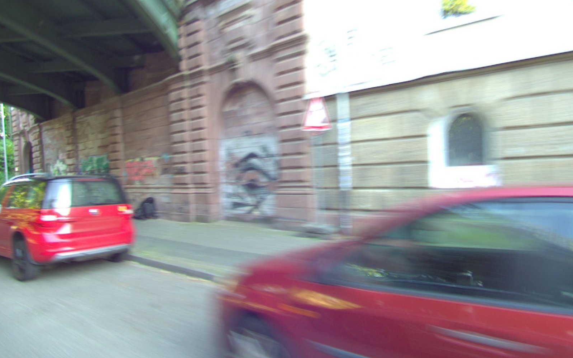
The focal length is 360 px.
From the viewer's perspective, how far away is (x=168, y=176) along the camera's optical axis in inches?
444

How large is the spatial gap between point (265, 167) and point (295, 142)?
60.6 inches

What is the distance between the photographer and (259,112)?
9458 mm

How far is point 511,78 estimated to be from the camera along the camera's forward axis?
19.6 ft

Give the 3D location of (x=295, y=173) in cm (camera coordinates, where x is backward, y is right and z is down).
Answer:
(-815, 18, -13)

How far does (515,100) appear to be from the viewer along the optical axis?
5.93m

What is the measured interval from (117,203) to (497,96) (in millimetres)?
6553

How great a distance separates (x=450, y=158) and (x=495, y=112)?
1.04 m

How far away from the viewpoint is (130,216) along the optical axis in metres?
6.28

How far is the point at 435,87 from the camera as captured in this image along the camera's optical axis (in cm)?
662

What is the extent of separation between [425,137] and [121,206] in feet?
18.3

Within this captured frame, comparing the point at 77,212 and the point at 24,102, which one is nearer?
the point at 77,212

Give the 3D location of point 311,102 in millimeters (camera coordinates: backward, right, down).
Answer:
(-8033, 548, -1650)

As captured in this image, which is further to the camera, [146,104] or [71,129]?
[71,129]

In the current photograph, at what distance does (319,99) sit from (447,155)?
260 centimetres

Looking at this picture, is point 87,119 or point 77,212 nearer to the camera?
point 77,212

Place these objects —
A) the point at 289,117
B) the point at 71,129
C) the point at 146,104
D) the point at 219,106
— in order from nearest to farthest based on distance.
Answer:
the point at 289,117
the point at 219,106
the point at 146,104
the point at 71,129

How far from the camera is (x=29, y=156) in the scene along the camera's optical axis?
825 inches

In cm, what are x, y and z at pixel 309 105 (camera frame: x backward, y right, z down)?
(-686, 43, -136)

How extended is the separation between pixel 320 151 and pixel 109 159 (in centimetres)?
943

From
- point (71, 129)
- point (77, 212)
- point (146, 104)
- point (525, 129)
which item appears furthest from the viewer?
point (71, 129)

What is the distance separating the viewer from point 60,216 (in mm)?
5191

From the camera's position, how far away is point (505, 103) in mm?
6056
